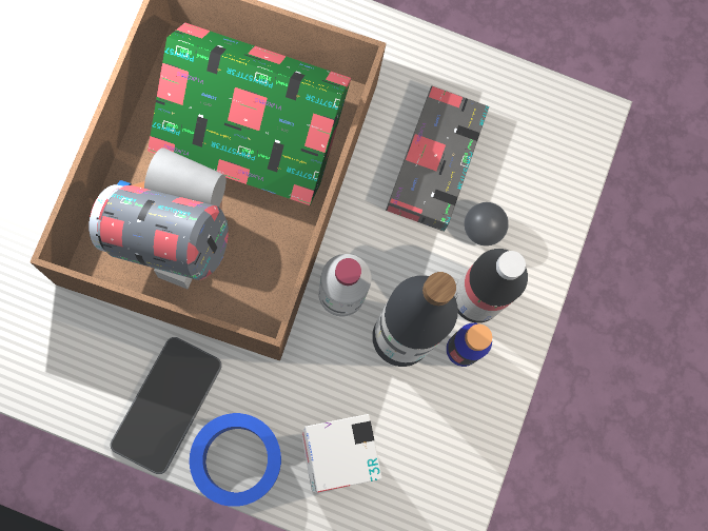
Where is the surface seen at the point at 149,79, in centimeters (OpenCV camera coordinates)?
(-27.5, -24.9, 121.6)

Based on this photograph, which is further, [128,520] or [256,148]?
[128,520]

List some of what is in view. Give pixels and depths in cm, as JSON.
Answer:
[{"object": "bottle", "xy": [416, 318], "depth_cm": 93.9}, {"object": "box", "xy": [247, 112], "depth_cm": 109.6}, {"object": "cup", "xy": [184, 178], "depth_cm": 105.7}]

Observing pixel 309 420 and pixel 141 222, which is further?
pixel 309 420

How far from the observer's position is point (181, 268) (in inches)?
39.02

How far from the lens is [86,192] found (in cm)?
112.3

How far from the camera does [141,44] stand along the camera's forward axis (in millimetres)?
1143

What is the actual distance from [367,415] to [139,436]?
0.325 metres

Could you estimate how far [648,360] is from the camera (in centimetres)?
215.1

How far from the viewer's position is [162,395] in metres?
1.114

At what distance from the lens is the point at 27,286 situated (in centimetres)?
114.2

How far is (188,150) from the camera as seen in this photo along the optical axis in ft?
3.725

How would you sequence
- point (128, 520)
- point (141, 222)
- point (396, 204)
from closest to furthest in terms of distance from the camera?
point (141, 222)
point (396, 204)
point (128, 520)

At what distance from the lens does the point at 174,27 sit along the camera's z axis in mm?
1236

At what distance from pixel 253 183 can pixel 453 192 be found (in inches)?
10.13

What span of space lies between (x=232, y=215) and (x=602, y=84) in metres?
1.434

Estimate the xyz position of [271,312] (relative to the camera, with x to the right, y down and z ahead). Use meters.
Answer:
(-0.105, 0.060, 1.154)

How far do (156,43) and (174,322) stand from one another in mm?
376
